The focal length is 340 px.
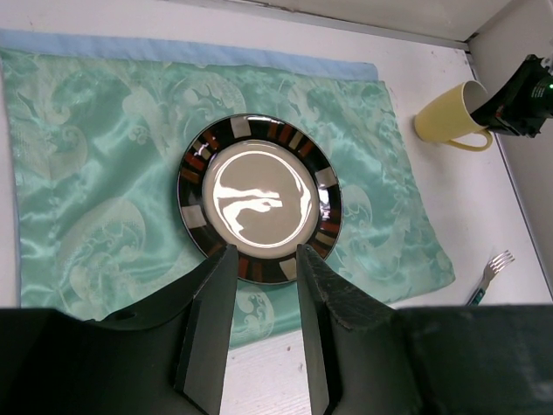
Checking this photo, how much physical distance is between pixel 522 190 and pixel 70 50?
847 mm

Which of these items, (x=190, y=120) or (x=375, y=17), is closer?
(x=190, y=120)

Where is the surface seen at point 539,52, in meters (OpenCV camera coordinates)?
(0.531, -0.312, 0.685)

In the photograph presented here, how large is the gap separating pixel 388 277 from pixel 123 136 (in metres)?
0.40

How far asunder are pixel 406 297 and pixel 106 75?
496 millimetres

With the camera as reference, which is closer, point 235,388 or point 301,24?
point 235,388

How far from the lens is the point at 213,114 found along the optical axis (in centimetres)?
44.6

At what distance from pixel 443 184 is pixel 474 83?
17.1cm

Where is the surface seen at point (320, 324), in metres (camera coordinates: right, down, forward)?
(0.009, 0.025, 0.072)

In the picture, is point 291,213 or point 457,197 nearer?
point 291,213

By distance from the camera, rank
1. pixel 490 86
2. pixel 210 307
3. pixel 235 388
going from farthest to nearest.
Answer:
pixel 490 86, pixel 235 388, pixel 210 307

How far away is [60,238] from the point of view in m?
0.34

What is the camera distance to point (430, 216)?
0.57m

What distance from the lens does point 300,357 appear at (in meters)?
0.41

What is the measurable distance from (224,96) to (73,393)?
1.497ft

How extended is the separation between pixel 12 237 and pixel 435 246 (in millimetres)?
552

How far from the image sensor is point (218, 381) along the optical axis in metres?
0.11

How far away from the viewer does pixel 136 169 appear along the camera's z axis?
0.39 metres

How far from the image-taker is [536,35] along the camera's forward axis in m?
0.69

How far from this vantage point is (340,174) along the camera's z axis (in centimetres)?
50.2

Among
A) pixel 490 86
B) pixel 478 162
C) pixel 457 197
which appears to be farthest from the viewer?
pixel 490 86

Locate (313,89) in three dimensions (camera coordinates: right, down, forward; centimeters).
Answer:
(5.7, -18.2, 52.8)

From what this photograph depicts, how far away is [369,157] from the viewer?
537mm
